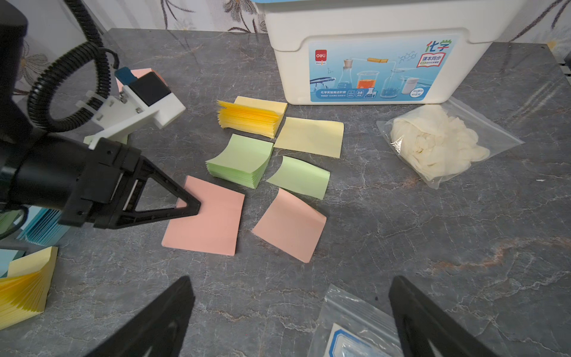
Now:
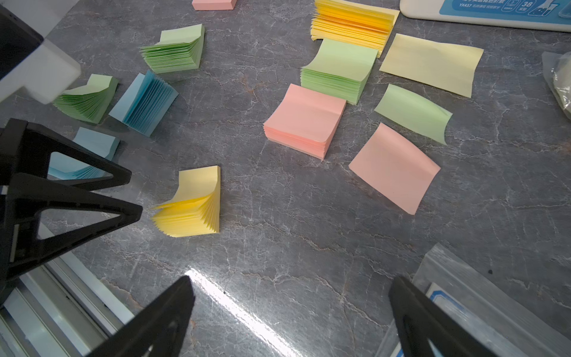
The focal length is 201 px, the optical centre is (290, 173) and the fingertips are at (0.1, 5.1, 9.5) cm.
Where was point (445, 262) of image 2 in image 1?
[340, 300]
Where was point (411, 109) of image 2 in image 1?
[302, 172]
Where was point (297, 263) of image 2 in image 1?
[214, 341]
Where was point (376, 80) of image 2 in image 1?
[275, 153]
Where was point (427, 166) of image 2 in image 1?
[318, 217]
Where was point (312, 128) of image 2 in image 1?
[226, 204]
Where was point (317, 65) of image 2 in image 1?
[224, 155]
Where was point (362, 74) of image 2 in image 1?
[257, 163]
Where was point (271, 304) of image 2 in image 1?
out of view
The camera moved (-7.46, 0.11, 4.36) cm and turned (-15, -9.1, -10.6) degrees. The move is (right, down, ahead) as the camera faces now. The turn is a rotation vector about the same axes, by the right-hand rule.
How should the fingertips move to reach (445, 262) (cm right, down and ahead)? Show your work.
In image 1: (340, 300)
Lens distortion: small
Without the rotation = (340, 300) rotated by (15, 9.1, 10.6) degrees = (349, 248)
Shift in x = 349 - 445 = -96 px
Pixels from centre = 349 - 290 = 59 px
Depth = (focal length · move right - pixels from centre · move ahead) / shift = (201 · (-7.46) - 59 · 4.36) / (-96) = (-1499.46 - 257.24) / (-96) = -1756.7 / (-96) = 18.3 cm
Right of the camera ≈ 14.1 cm
Down from the camera ≈ 7.6 cm
From the fingertips = (right, down, depth) - fingertips = (14.1, 7.6, 18.3) - (0.1, 5.1, 9.5) = (14.0, 2.5, 8.8) cm
If I closed now, would that point be between the fingertips? no
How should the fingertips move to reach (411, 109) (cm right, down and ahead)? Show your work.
In image 1: (302, 172)
Lens distortion: small
Without the rotation = (302, 172) rotated by (15, 9.1, 10.6) degrees = (341, 123)
Shift in x = 341 - 411 = -70 px
Pixels from centre = 341 - 290 = 51 px
Depth = (focal length · move right - pixels from centre · move ahead) / shift = (201 · (-7.46) - 51 · 4.36) / (-70) = (-1499.46 - 222.36) / (-70) = -1721.82 / (-70) = 24.6 cm
Right of the camera ≈ 14.8 cm
Down from the camera ≈ -7.2 cm
From the fingertips = (right, down, depth) - fingertips = (14.8, -7.2, 24.6) - (0.1, 5.1, 9.5) = (14.7, -12.3, 15.1) cm
If I closed now, would that point be between the fingertips? no
